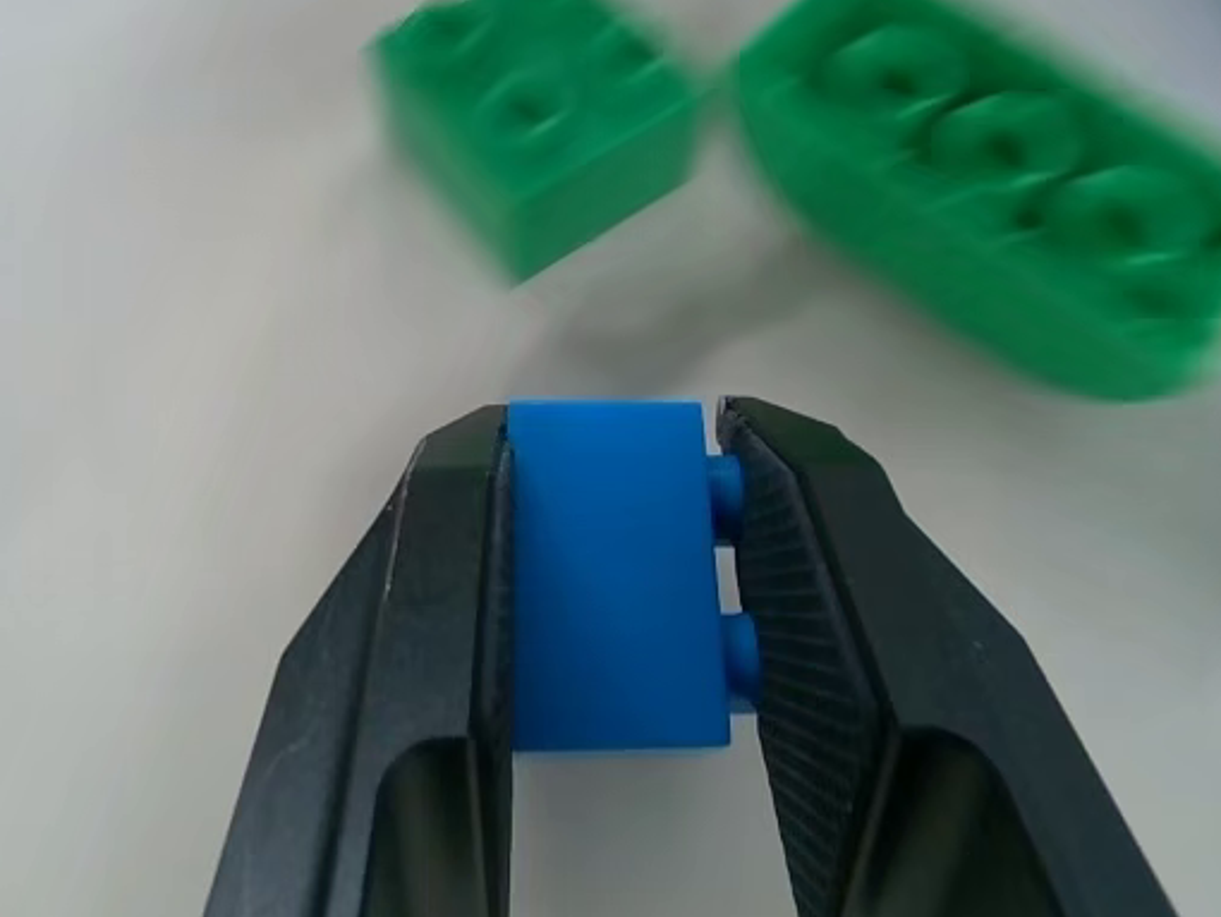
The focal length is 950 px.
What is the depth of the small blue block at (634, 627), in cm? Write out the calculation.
Actual size ≈ 3.2 cm
Opposite edges: (631, 401), (636, 751)
Size in the image = √((636 - 631)² + (751 - 401)²) = 350 px
Depth = focal length × actual size / size in the image = 950 × 3.2 / 350 = 8.7 cm
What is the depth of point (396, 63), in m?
0.120
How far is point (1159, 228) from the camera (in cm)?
10.3
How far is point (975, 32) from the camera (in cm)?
11.2
